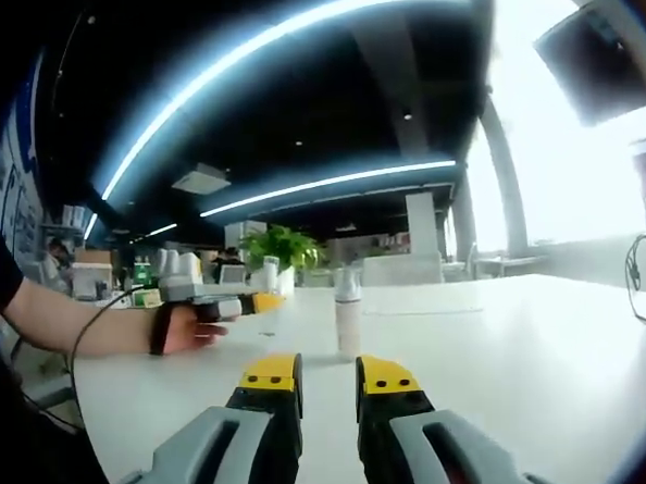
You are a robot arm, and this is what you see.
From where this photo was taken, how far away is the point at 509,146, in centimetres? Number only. 159.9
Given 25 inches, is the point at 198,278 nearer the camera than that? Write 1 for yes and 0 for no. 1
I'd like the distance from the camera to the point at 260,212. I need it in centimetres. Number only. 547.8
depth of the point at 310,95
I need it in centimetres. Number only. 226.1
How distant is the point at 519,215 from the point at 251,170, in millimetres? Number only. 3948
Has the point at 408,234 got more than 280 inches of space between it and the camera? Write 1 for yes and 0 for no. 0
